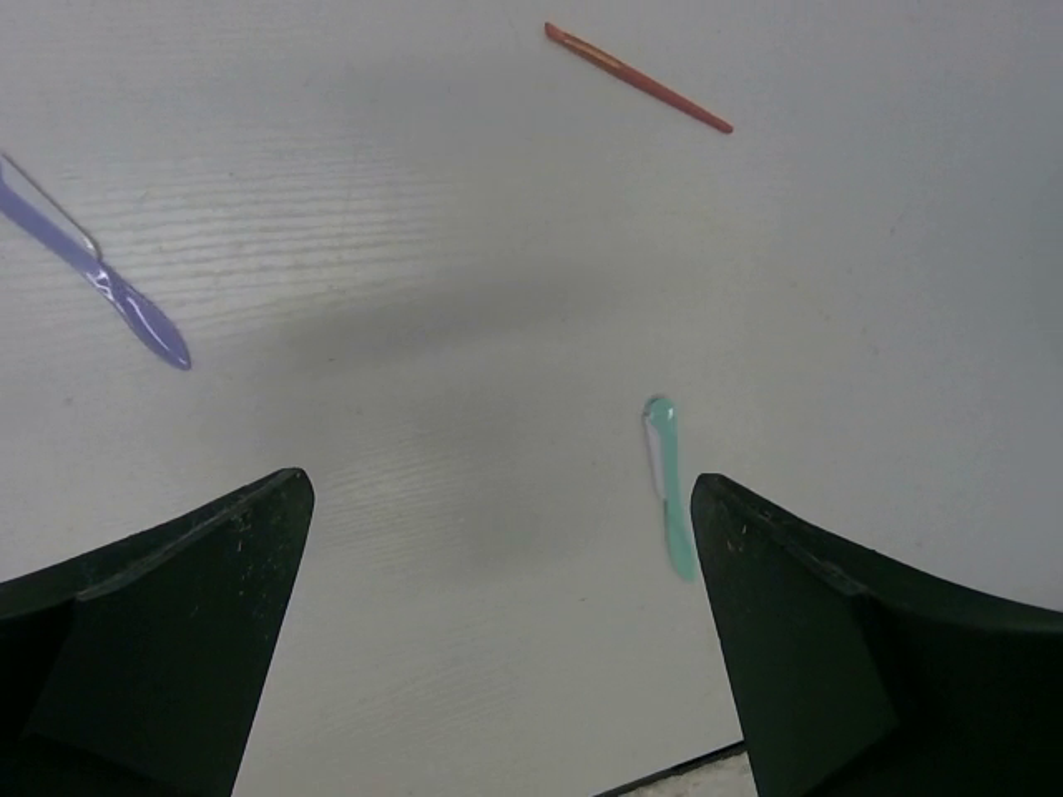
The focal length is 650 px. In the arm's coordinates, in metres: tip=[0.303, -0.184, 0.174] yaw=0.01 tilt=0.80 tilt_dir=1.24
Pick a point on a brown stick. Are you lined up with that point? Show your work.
Brown stick: at (635, 78)
Where the gripper would land, going straight down: (402, 401)
Gap right in the image ≈ 0.108 m
Gap up in the image ≈ 0.149 m
Image right, in the arm's axes = (cos(yaw), sin(yaw)) = (cos(0.01), sin(0.01)) = (1.000, 0.010)
Image up, in the arm's axes = (-sin(yaw), cos(yaw)) = (-0.010, 1.000)
Move = gap right · image right + gap up · image up = 0.108 · (1.000, 0.010) + 0.149 · (-0.010, 1.000) = (0.107, 0.150) m
New position = tip + move = (0.303, -0.184) + (0.107, 0.150) = (0.410, -0.034) m
Length of the move = √(0.107² + 0.150²) = 0.184 m
Lined up (within 0.02 m)? 0.184 ≥ 0.02, so no
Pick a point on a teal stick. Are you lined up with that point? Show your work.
Teal stick: at (668, 488)
Where the gripper would land, going straight down: (402, 401)
Gap right in the image ≈ 0.139 m
Gap up in the image ≈ -0.050 m
Image right, in the arm's axes = (cos(yaw), sin(yaw)) = (cos(0.01), sin(0.01)) = (1.000, 0.010)
Image up, in the arm's axes = (-sin(yaw), cos(yaw)) = (-0.010, 1.000)
Move = gap right · image right + gap up · image up = 0.139 · (1.000, 0.010) + (-0.050) · (-0.010, 1.000) = (0.140, -0.049) m
New position = tip + move = (0.303, -0.184) + (0.140, -0.049) = (0.443, -0.233) m
Length of the move = √(0.140² + (-0.049)²) = 0.148 m
Lined up (within 0.02 m)? 0.148 ≥ 0.02, so no
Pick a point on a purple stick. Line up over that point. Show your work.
Purple stick: at (105, 283)
Where the gripper would land, going straight down: (402, 401)
Gap right in the image ≈ -0.114 m
Gap up in the image ≈ 0.051 m
Image right, in the arm's axes = (cos(yaw), sin(yaw)) = (cos(0.01), sin(0.01)) = (1.000, 0.010)
Image up, in the arm's axes = (-sin(yaw), cos(yaw)) = (-0.010, 1.000)
Move = gap right · image right + gap up · image up = -0.114 · (1.000, 0.010) + 0.051 · (-0.010, 1.000) = (-0.115, 0.050) m
New position = tip + move = (0.303, -0.184) + (-0.115, 0.050) = (0.188, -0.134) m
Length of the move = √((-0.115)² + 0.050²) = 0.125 m
Lined up before the move (within 0.02 m)? 0.125 ≥ 0.02, so no
